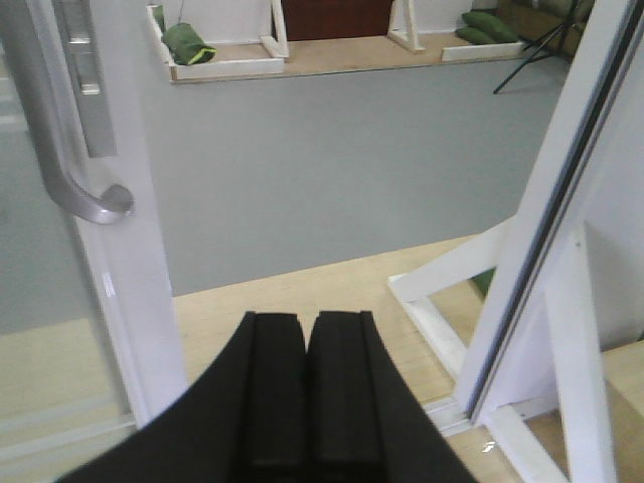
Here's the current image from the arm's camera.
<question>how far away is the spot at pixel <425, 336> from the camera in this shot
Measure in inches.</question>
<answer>52.5 in</answer>
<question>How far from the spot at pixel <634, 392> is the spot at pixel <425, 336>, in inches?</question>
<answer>19.6 in</answer>
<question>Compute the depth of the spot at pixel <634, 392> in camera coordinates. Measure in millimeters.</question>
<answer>941 mm</answer>
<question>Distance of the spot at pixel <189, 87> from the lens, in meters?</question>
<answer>2.625 m</answer>
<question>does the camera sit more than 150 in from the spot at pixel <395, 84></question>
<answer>no</answer>
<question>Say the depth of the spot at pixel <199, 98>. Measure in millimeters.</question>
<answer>2528 mm</answer>
